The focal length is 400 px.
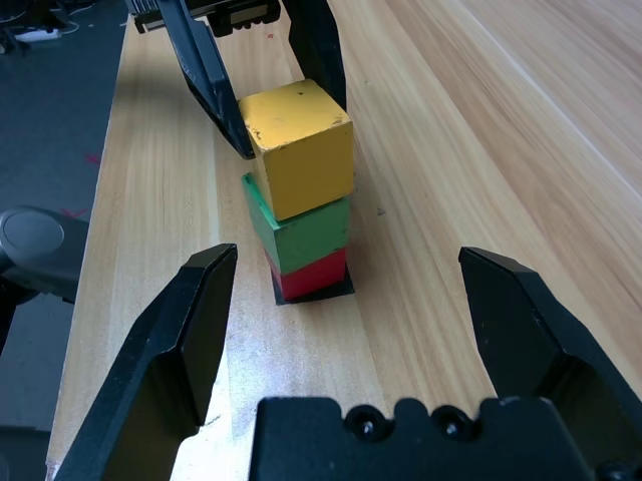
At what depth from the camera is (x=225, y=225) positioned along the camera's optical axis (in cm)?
27.1

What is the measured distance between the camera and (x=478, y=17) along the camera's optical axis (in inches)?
17.43

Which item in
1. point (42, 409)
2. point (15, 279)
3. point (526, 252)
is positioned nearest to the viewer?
point (526, 252)

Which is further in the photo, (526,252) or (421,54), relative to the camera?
(421,54)

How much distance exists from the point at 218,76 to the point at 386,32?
33.2 cm

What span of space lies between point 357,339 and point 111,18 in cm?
247.0

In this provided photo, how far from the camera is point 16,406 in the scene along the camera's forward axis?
2.967 ft

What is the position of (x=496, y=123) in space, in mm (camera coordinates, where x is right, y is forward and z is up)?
(153, 333, 99)

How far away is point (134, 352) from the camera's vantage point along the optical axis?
0.257ft

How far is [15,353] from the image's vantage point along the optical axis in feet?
3.222

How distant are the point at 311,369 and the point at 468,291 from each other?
0.368 ft

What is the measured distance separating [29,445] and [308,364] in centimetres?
25.5

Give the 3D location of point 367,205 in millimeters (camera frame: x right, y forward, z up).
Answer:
(37, 281, 24)

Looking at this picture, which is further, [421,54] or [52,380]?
[52,380]

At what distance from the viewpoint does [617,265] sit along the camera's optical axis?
0.801ft

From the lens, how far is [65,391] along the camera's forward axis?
0.204 meters

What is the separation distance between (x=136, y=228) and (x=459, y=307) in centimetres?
21.6

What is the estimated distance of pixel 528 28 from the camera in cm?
42.6

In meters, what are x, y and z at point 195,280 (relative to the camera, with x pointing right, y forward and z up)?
(-0.030, 0.099, -0.010)

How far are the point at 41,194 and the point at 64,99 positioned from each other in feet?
1.834

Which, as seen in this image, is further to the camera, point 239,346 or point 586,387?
point 239,346

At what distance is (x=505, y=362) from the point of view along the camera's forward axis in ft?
0.329

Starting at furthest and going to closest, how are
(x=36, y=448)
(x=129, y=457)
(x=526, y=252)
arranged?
(x=36, y=448) > (x=526, y=252) > (x=129, y=457)
